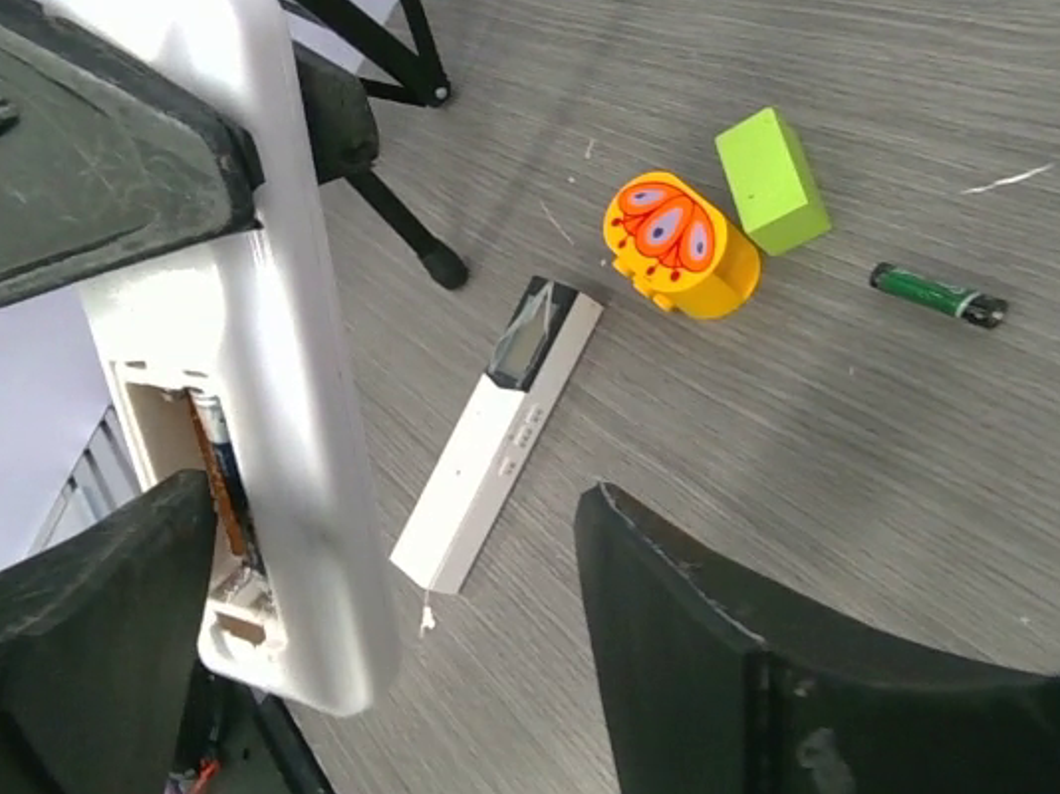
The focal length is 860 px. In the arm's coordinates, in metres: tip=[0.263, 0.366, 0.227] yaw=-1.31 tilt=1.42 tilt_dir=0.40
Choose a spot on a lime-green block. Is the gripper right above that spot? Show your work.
Lime-green block: pixel (771, 179)
Going straight down, the gripper lands at: (392, 498)
Gap right in the image: about 0.026 m
Gap up in the image: about 0.172 m
Image right, in the arm's axes = (cos(yaw), sin(yaw)) = (cos(-1.31), sin(-1.31)) = (0.258, -0.966)
Image up, in the arm's axes = (-sin(yaw), cos(yaw)) = (0.966, 0.258)
Move = gap right * image right + gap up * image up = 0.026 * (0.258, -0.966) + 0.172 * (0.966, 0.258) = (0.173, 0.019) m
Goal = tip + move = (0.263, 0.366) + (0.173, 0.019) = (0.436, 0.385) m
Length of the move = sqrt(0.173^2 + 0.019^2) = 0.174 m
Lined up (within 0.02 m)? 0.174 >= 0.02, so no
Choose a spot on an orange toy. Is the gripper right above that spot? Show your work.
Orange toy: pixel (687, 259)
Going straight down, the gripper lands at: (392, 498)
Gap right in the image: about -0.009 m (measured parallel to the ground, though from here the point appears right of the landing spot)
Gap up in the image: about 0.149 m
Image right, in the arm's axes = (cos(yaw), sin(yaw)) = (cos(-1.31), sin(-1.31)) = (0.258, -0.966)
Image up, in the arm's axes = (-sin(yaw), cos(yaw)) = (0.966, 0.258)
Move = gap right * image right + gap up * image up = -0.009 * (0.258, -0.966) + 0.149 * (0.966, 0.258) = (0.142, 0.047) m
Goal = tip + move = (0.263, 0.366) + (0.142, 0.047) = (0.405, 0.413) m
Length of the move = sqrt(0.142^2 + 0.047^2) = 0.150 m
Lined up (within 0.02 m)? 0.150 >= 0.02, so no
